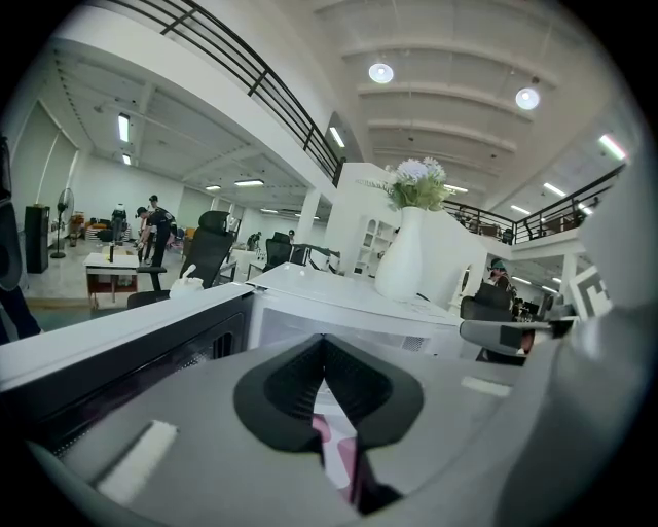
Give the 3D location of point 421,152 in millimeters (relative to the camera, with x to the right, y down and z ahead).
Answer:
(3096, -3557, 3988)

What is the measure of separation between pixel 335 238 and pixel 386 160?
12.209ft

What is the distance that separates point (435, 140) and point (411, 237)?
570.2 centimetres

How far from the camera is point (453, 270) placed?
130.79 inches

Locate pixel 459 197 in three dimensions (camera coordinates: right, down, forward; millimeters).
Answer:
(4411, -2148, 4004)

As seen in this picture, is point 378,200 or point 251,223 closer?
point 378,200

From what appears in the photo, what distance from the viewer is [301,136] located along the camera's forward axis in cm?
252.5

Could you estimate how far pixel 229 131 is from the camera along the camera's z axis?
1.649m

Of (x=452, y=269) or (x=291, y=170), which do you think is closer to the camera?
(x=291, y=170)

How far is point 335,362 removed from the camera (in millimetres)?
85

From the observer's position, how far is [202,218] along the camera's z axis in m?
0.965

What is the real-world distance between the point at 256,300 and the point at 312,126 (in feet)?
11.889

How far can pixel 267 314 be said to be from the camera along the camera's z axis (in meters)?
0.204

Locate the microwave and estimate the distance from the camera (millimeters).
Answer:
[339,309], 206 millimeters

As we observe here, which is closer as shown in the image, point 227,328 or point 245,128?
point 227,328

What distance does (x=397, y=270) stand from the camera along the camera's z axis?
29.3 centimetres

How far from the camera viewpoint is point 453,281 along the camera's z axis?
3341mm

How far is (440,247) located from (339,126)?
4.100 meters
